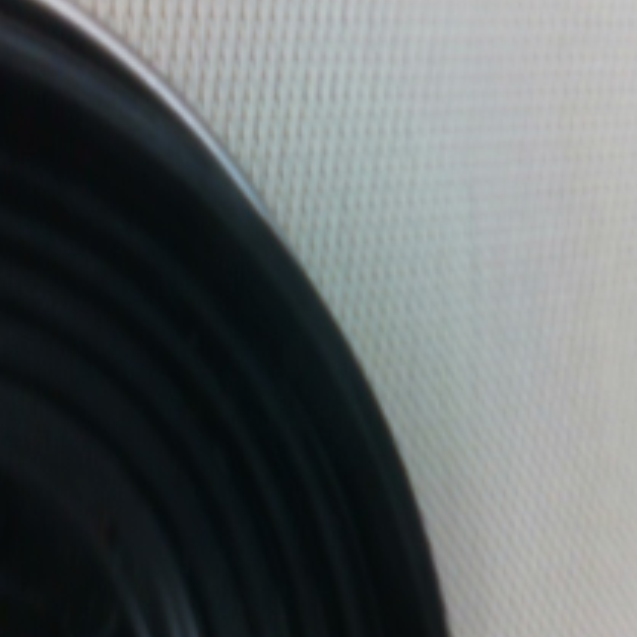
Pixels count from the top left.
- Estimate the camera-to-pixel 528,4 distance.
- Looks like 0.144 metres.
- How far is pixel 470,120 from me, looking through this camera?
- About 0.140 metres from the camera.
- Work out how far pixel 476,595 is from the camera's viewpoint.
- That's 0.143 metres.
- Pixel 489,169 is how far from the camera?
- It's roughly 0.142 metres from the lens.
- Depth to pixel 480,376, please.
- Close to 0.142 metres.
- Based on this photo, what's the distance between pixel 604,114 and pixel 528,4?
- Roughly 0.022 metres in a straight line.
